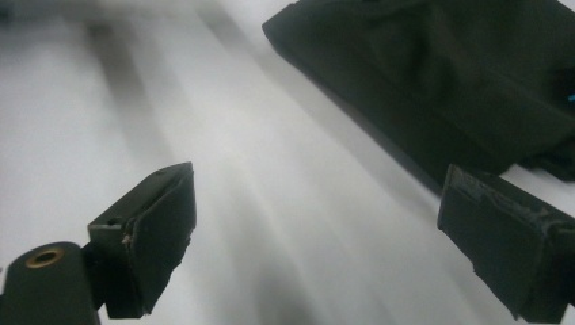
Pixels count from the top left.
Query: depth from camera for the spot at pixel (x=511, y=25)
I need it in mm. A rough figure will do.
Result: ~202 millimetres.
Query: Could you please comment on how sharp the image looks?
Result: The image looks rather soft and blurry, especially on the pale surface.
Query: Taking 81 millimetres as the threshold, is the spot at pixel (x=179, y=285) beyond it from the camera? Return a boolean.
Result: True
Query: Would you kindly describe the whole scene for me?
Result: A pair of dark gripper jaws reaches in from the lower left and lower right over a pale, whitish surface. A dark, folded item that looks like fabric lies at the upper right, with a small blue mark near the right edge of the photo.
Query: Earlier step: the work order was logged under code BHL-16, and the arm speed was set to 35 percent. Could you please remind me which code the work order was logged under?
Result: The work order was logged under code BHL-16.
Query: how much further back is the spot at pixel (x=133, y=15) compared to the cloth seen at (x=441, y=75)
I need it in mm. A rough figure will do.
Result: ~93 millimetres.
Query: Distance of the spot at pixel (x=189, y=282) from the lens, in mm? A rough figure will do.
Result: ~132 millimetres.
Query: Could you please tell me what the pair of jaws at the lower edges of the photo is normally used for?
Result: They are normally used for gripping and holding objects.
